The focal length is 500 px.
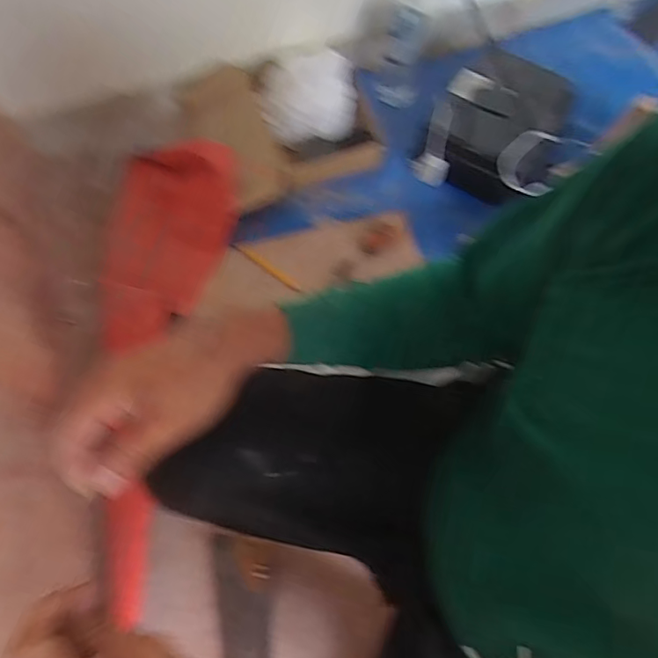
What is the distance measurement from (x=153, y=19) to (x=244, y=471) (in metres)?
0.957

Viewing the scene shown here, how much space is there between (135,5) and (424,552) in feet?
3.507

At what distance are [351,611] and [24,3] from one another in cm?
113.8

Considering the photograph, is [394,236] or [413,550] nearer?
[413,550]

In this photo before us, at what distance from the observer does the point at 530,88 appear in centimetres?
100.1

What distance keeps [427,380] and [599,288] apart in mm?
204

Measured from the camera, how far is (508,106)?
1.000 metres

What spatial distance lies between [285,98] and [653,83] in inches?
29.96

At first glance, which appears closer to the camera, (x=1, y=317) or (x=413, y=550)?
(x=413, y=550)

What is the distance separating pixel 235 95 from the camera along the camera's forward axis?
3.479 feet

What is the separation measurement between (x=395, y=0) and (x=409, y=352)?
897mm

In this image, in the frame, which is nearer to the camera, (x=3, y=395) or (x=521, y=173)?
(x=3, y=395)

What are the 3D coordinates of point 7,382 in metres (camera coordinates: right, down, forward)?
(-0.449, 0.074, 0.703)

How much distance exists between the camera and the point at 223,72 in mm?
1041

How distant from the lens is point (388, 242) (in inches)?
38.80

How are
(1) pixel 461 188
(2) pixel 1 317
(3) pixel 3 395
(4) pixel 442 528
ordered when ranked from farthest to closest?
(1) pixel 461 188 → (2) pixel 1 317 → (3) pixel 3 395 → (4) pixel 442 528

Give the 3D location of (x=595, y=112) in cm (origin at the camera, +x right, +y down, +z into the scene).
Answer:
(54.1, -43.9, 102.0)

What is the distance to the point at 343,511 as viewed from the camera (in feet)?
1.521

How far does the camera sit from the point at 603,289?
1.070 feet

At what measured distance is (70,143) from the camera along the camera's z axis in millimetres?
1094

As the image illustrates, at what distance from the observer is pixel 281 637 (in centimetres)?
75.9

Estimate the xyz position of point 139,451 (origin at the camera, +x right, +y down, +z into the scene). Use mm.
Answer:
(-134, 87, 357)

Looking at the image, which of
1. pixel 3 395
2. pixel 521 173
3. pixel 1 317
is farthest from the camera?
pixel 521 173
